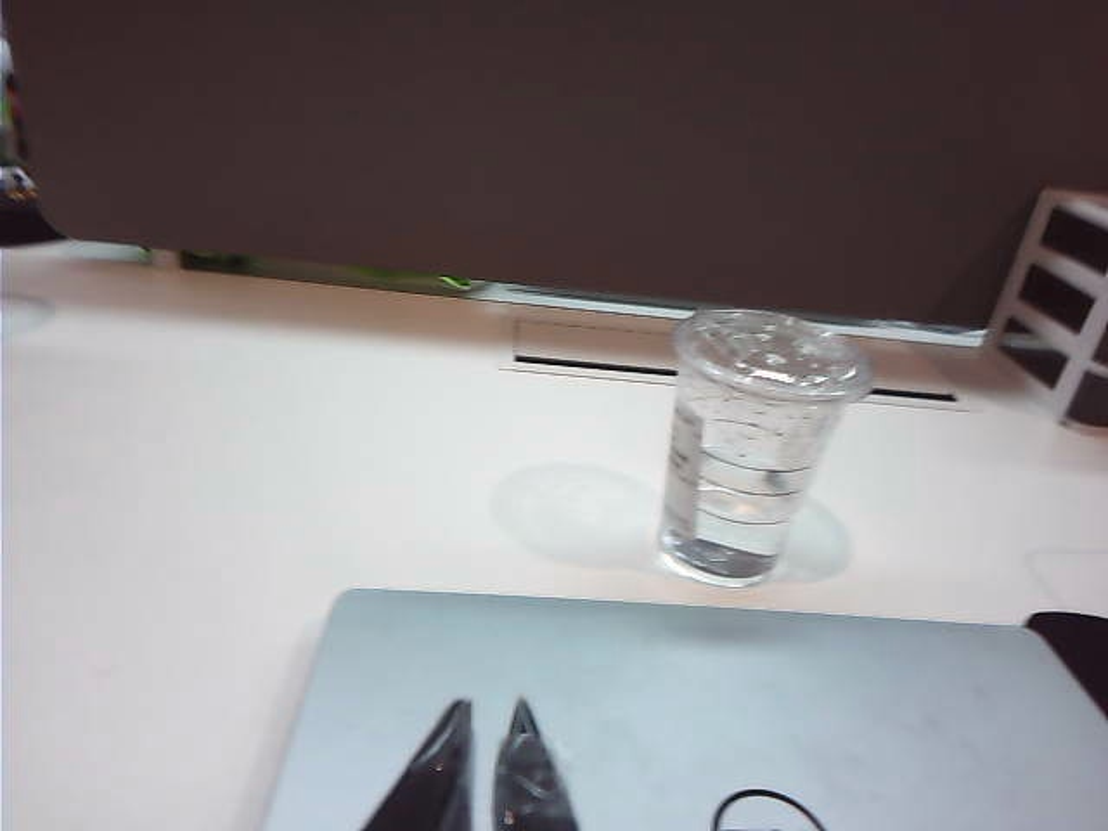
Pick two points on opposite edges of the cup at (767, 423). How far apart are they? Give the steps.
Actual span ~ 13.6 cm
Opposite edges: (756, 582), (775, 315)
Span in the image = sqrt((775 - 756)**2 + (582 - 315)**2) = 268 px
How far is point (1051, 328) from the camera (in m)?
0.666
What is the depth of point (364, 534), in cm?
40.2
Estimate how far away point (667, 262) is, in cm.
72.2
